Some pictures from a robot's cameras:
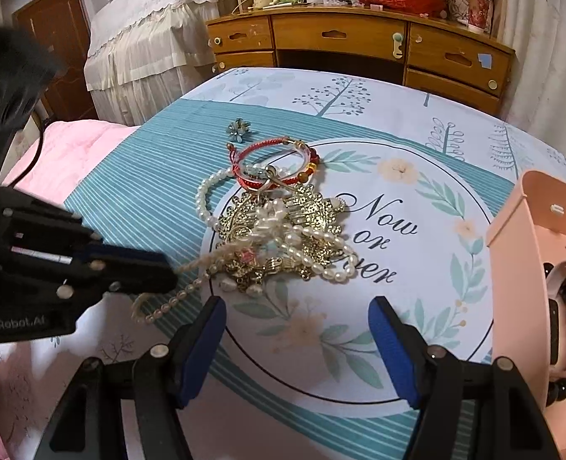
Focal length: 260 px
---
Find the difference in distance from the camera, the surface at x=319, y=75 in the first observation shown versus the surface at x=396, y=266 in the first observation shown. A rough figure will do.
18 cm

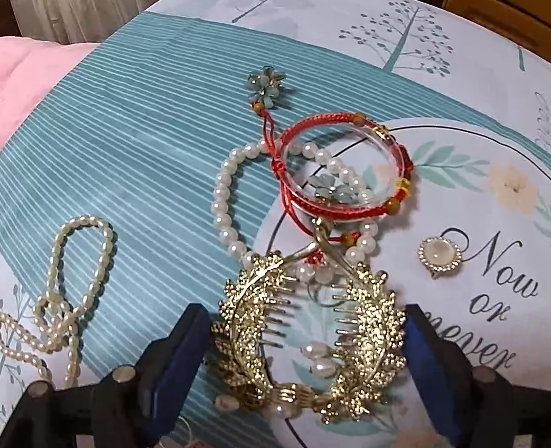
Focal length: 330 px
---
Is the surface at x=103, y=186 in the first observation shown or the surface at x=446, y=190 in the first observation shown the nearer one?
the surface at x=446, y=190 in the first observation shown

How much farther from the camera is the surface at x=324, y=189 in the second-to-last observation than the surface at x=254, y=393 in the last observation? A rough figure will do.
7 cm

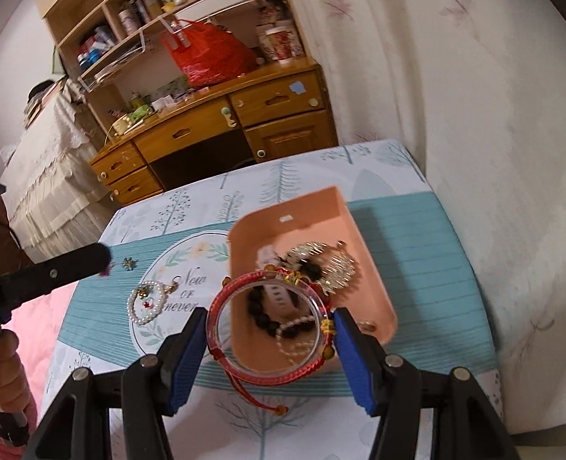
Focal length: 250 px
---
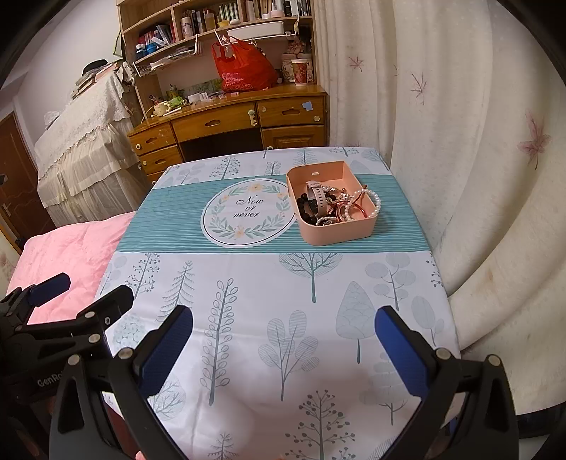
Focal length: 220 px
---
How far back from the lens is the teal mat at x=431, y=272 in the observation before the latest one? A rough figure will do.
22 cm

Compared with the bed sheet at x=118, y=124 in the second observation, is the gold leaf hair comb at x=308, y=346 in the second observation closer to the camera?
yes

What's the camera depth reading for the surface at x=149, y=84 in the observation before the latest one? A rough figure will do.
117 cm

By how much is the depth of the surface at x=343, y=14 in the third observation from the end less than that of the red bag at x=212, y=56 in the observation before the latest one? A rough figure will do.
59 cm

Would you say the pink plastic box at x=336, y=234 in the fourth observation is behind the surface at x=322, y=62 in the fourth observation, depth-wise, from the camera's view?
no

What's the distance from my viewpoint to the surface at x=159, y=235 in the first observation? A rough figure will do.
17 cm

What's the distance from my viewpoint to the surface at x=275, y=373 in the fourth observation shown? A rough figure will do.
23 cm

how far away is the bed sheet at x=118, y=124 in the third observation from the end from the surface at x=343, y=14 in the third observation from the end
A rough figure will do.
19 cm

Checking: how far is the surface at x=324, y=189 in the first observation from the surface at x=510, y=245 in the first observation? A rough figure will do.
13 cm

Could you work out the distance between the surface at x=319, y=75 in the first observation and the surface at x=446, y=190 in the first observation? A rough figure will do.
26 cm

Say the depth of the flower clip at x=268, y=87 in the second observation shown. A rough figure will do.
16 cm

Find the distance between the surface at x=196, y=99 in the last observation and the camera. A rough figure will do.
105 cm

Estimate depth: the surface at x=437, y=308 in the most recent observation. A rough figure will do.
25 cm

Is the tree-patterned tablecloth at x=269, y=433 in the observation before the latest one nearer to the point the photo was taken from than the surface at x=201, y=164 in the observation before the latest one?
yes

